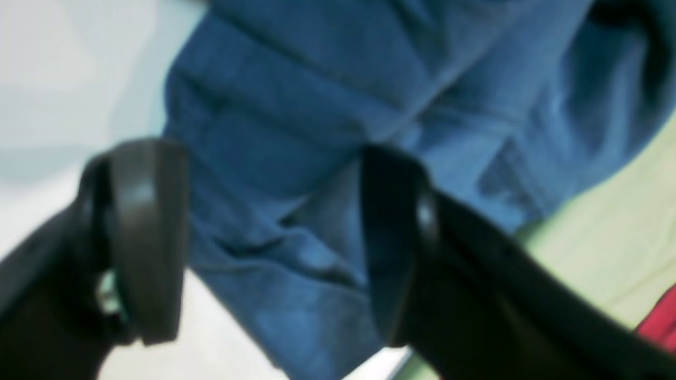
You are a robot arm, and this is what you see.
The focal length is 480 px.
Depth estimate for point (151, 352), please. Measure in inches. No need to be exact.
About 6 inches.
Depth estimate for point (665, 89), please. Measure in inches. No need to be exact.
About 7 inches.
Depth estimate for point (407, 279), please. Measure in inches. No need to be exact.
About 4 inches.
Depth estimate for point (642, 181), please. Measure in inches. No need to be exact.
About 10 inches.
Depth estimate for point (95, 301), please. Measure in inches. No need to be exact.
About 3 inches.
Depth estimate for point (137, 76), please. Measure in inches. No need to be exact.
About 5 inches.
